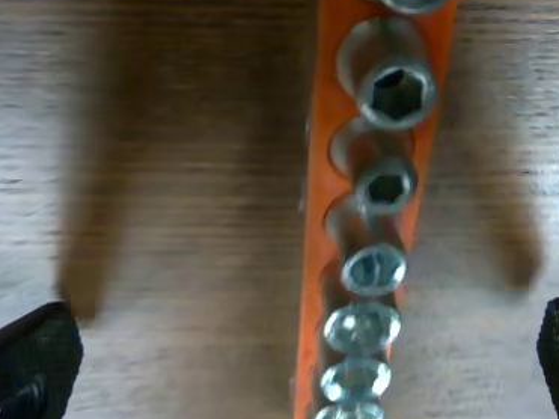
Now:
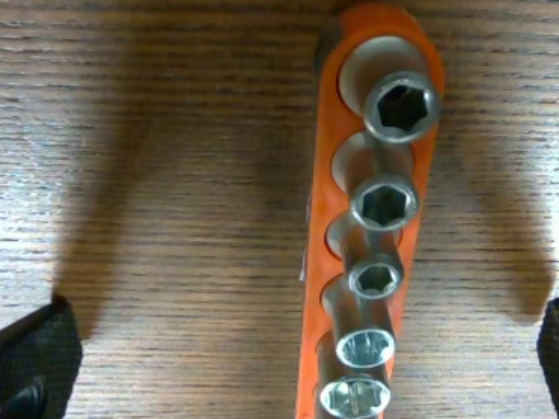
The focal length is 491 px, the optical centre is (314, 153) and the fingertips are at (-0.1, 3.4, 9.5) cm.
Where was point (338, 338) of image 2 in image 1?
[344, 261]
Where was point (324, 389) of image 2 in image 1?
[328, 321]
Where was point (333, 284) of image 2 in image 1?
[337, 205]
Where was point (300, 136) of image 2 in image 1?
[299, 38]
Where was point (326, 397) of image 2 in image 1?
[330, 330]
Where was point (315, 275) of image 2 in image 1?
[317, 199]
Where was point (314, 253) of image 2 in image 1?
[315, 174]
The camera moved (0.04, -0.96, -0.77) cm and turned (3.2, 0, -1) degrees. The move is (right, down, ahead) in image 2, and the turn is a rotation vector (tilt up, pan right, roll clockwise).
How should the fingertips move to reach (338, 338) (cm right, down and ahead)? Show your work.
Match in image 1: (344, 261)
Lens distortion: small
With the camera's turn undone = (344, 261) rotated by (-3.2, 0, 1) degrees = (342, 291)
Disparity in y = 291 − 338 = -47 px
Pixels from centre = 291 − 153 = 138 px
Depth = (focal length × move down − pixels from centre × move ahead) ÷ disparity = (491 × (-0.96) − 138 × (-0.77)) ÷ (-47) = (-471.36 − (-106.26)) ÷ (-47) = -365.1 ÷ (-47) = 7.8 cm
Right of the camera = (x − centre x) × depth ÷ focal length = (338 − 314) × 7.8 ÷ 491 = 0.4 cm
Down from the camera = (y − centre y) × depth ÷ focal length = (338 − 153) × 7.8 ÷ 491 = 2.9 cm
From the fingertips = (right, down, depth) − fingertips = (0.4, 2.9, 7.8) − (-0.1, 3.4, 9.5) = (0.5, -0.5, -1.7) cm
If I closed now, would that point be between the fingertips? maybe
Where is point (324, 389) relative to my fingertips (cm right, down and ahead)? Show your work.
Match in image 1: (328, 321)
Lens distortion: small
With the camera's turn undone = (328, 321) rotated by (-3.2, 0, 1) degrees = (325, 352)
Disparity in y = 352 − 389 = -37 px
Pixels from centre = 352 − 153 = 199 px
Depth = (focal length × move down − pixels from centre × move ahead) ÷ disparity = (491 × (-0.96) − 199 × (-0.77)) ÷ (-37) = (-471.36 − (-153.23)) ÷ (-37) = -318.13 ÷ (-37) = 8.6 cm
Right of the camera = (x − centre x) × depth ÷ focal length = (324 − 314) × 8.6 ÷ 491 = 0.2 cm
Down from the camera = (y − centre y) × depth ÷ focal length = (389 − 153) × 8.6 ÷ 491 = 4.1 cm
From the fingertips = (right, down, depth) − fingertips = (0.2, 4.1, 8.6) − (-0.1, 3.4, 9.5) = (0.3, 0.7, -0.9) cm
If I closed now, would that point be between the fingertips? yes
